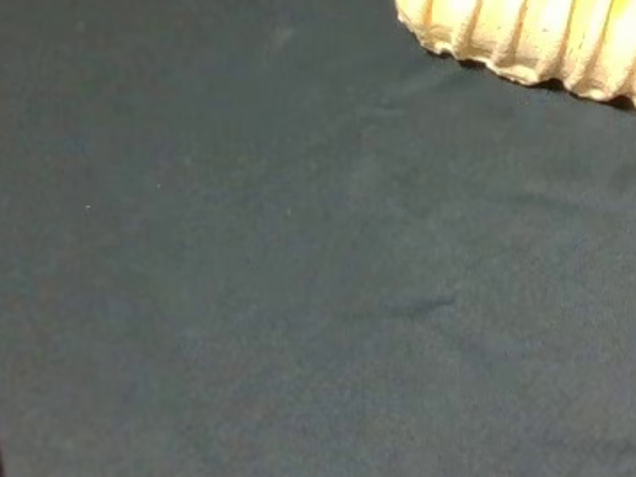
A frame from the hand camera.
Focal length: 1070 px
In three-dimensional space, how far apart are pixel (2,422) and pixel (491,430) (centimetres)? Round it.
approximately 16 cm
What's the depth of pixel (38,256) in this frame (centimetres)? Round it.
approximately 40 cm
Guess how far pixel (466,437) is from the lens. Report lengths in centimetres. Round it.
approximately 37 cm
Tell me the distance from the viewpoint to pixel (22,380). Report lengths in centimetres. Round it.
approximately 38 cm
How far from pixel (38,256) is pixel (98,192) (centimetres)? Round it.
approximately 3 cm
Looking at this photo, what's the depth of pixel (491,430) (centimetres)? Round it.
approximately 37 cm
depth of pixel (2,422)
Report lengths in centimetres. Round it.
approximately 37 cm
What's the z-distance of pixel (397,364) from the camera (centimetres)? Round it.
approximately 38 cm
